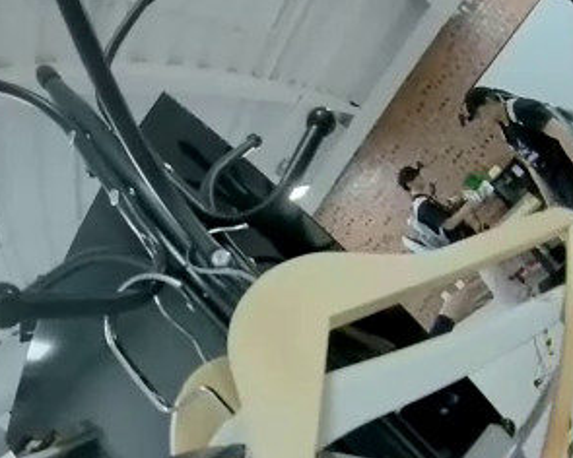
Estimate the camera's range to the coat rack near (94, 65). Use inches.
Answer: 6.0 inches
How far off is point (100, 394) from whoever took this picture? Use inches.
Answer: 18.0 inches
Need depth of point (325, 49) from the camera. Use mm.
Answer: 2579 millimeters
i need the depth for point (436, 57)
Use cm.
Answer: 292.1 centimeters
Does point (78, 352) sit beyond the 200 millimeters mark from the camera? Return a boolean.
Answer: True
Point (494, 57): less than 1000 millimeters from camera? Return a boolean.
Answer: False
